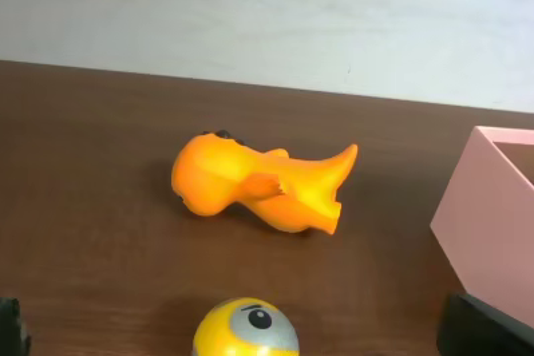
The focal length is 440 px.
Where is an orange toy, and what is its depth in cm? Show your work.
Location: (284, 188)
Endpoints: (173, 173), (336, 189)
Apparent size = √((336 - 173)² + (189 - 173)²) = 164 px
Real size ≈ 12.8 cm
Depth = focal length · real size / apparent size = 440 · 12.8 / 164 = 34.3 cm
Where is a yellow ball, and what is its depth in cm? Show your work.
Location: (245, 339)
Endpoints: (193, 351), (297, 351)
Apparent size = 297 - 193 = 104 px
Real size ≈ 5.4 cm
Depth = focal length · real size / apparent size = 440 · 5.4 / 104 = 22.8 cm
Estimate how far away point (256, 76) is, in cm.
61.4
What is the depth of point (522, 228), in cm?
27.7
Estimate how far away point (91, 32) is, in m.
0.588
